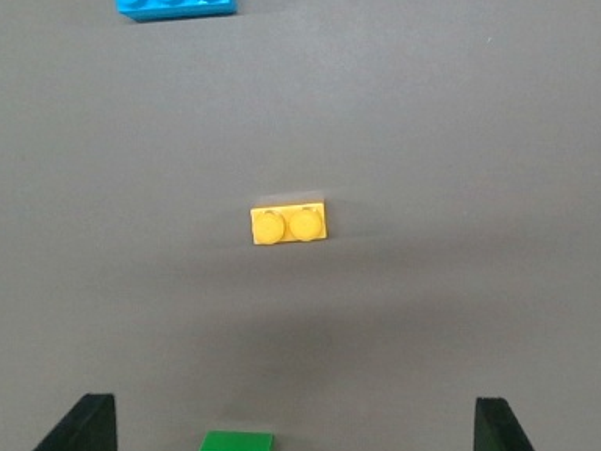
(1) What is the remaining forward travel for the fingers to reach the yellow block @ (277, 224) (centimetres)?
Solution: 34.6 centimetres
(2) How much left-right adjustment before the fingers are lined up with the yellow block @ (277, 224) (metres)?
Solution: 0.040 metres left
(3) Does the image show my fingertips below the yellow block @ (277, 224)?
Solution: yes
